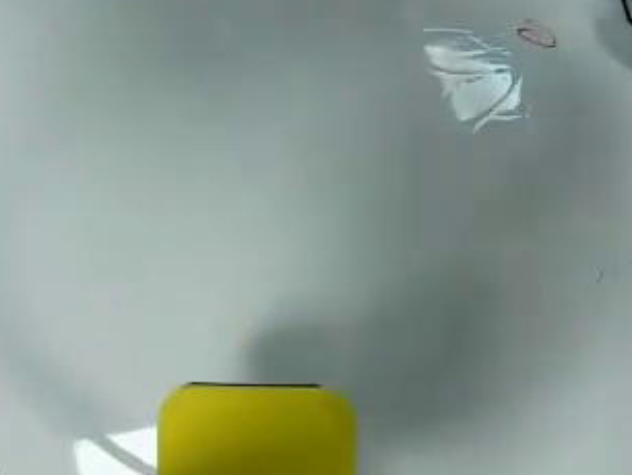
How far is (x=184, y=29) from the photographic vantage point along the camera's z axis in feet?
0.711

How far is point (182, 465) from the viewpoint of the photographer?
3.31 inches

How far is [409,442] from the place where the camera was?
17.0cm

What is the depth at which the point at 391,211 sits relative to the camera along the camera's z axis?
0.197 meters

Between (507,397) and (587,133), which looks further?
(587,133)

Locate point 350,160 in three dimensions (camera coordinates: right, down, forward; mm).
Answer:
(16, -36, 202)

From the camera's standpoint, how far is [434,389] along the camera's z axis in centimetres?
17.7

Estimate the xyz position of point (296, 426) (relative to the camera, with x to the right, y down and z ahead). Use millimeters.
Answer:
(-4, 43, 92)

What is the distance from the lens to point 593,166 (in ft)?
0.732

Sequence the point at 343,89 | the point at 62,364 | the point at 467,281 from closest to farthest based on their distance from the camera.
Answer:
1. the point at 62,364
2. the point at 467,281
3. the point at 343,89

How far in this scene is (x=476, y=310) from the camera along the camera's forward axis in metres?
0.189

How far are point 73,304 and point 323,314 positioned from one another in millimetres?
111

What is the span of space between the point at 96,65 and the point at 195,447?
0.210m

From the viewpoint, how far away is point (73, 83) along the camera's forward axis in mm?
202

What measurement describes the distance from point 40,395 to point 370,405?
5.83 inches

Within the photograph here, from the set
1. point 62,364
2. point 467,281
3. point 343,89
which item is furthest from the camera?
point 343,89

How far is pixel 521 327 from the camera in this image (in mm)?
190

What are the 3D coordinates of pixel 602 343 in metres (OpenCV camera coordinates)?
(0.157, 0.047, 0.194)

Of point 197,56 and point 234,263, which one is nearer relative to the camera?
point 234,263

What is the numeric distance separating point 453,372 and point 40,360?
18.7 cm

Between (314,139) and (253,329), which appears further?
(314,139)

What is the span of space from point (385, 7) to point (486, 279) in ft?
0.545

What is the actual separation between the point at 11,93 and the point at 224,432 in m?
0.230
